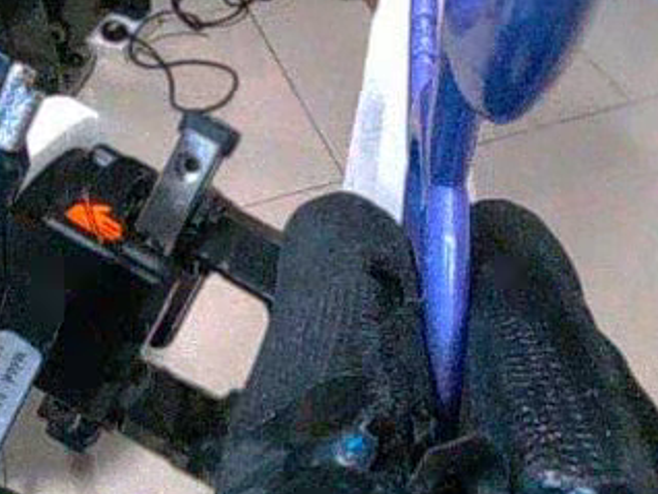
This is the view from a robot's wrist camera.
From the viewpoint of this photo, pixel [189, 263] is 18.9 centimetres away.
A string stretched from pixel [487, 441] to pixel [642, 445] would measure 1.2 centimetres.
A string stretched from pixel [543, 249] to pixel [189, 263] would measure 11.8 centimetres.
Depth-wise, of pixel [543, 249] and pixel [156, 406], the nearer is pixel [543, 249].
Weighing pixel [356, 323] against pixel [147, 317] for camera distance, the nearer is pixel [356, 323].
Looking through the camera, pixel [487, 441] is about 6.1 centimetres away.
The depth of pixel [642, 445] is 6.2 centimetres.
The distance separating pixel [356, 323] and pixel [156, 406] is roughly 13.0 centimetres.
